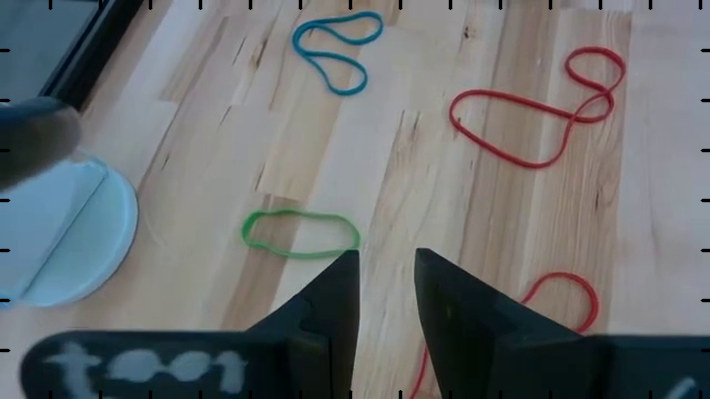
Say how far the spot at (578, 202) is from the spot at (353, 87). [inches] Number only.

6.4

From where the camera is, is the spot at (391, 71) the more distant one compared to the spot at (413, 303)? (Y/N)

Y

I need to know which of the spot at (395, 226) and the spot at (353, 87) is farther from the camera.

spot at (353, 87)

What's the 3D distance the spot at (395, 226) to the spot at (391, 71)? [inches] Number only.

4.5

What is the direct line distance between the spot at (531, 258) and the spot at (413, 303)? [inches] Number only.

2.7

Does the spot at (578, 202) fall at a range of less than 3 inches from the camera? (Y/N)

N

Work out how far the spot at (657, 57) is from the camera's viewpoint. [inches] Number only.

8.7

